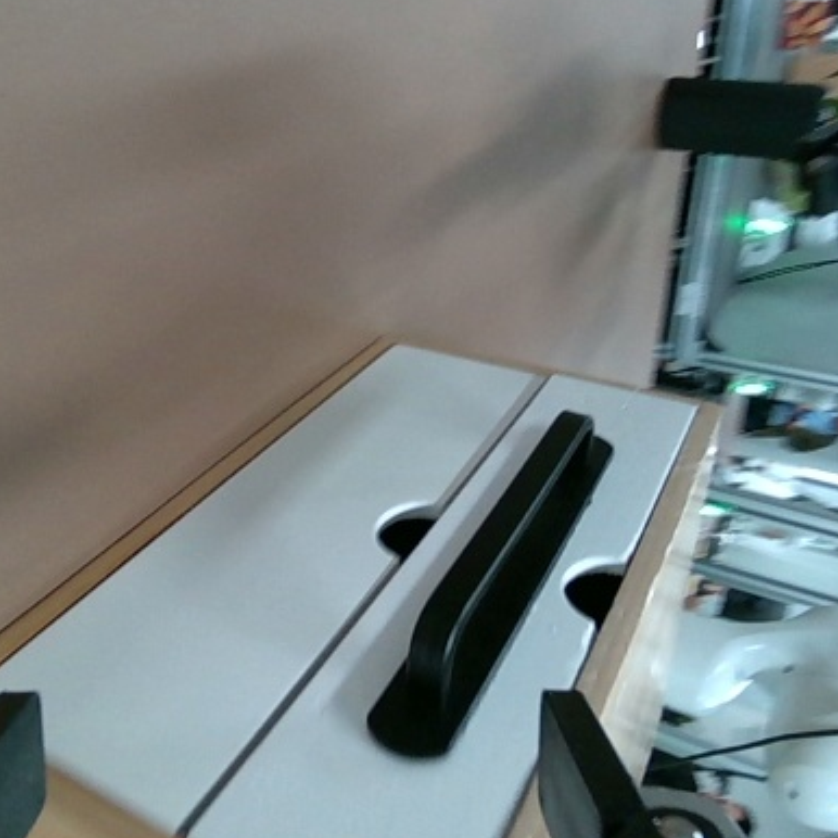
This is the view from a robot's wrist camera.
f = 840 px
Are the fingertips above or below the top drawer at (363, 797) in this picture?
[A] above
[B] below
A
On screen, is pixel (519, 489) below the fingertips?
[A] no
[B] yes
A
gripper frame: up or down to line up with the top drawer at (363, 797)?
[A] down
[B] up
A
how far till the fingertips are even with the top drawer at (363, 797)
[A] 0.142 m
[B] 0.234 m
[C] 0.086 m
C
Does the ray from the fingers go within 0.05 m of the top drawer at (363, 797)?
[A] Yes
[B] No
B
